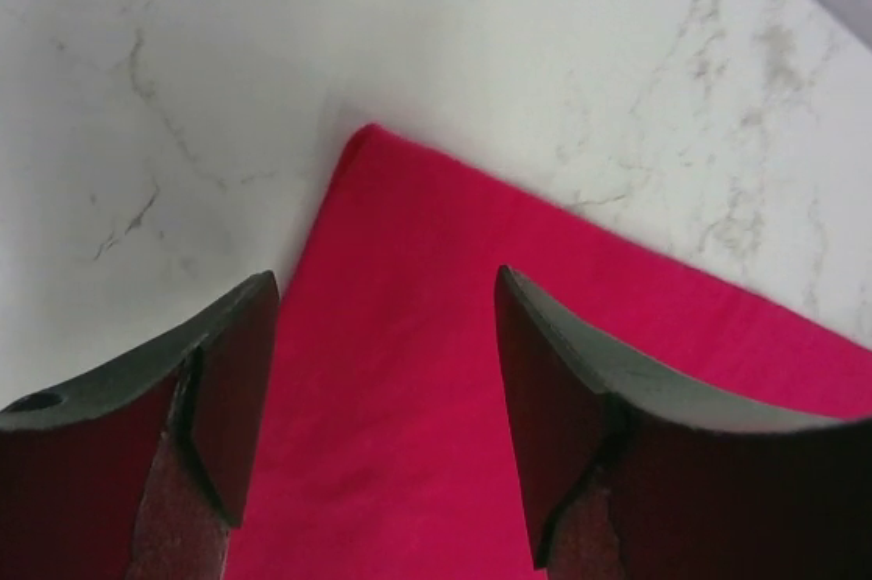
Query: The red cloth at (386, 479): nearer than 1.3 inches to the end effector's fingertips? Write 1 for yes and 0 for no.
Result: 0
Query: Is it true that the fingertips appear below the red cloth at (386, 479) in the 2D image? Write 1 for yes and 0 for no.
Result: 0
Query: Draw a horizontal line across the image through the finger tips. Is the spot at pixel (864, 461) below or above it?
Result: below
